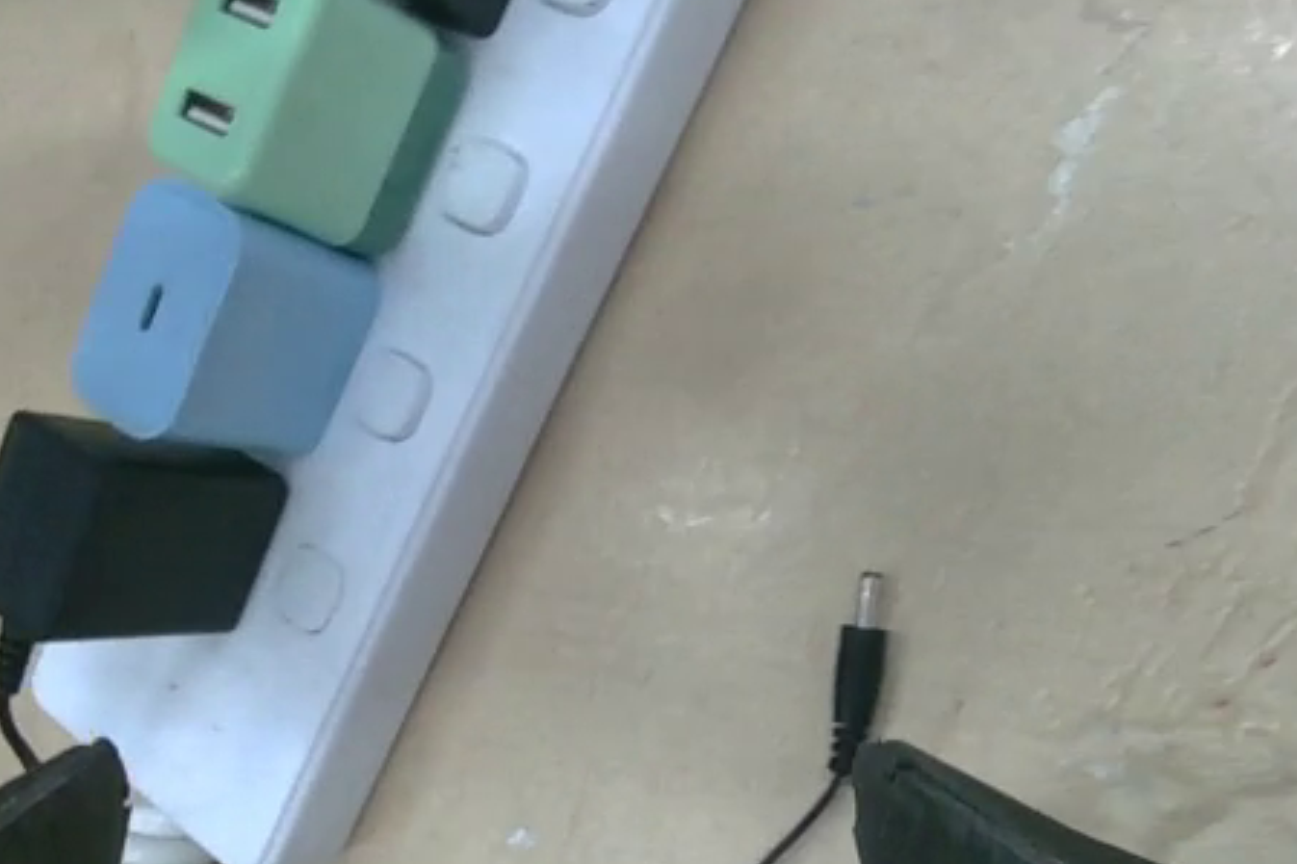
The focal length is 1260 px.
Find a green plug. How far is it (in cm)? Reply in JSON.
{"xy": [316, 82], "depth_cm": 20.1}
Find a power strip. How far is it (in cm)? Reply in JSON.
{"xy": [249, 718], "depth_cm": 25.4}
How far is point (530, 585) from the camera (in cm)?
25.7
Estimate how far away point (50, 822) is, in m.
0.12
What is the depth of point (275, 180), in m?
0.21
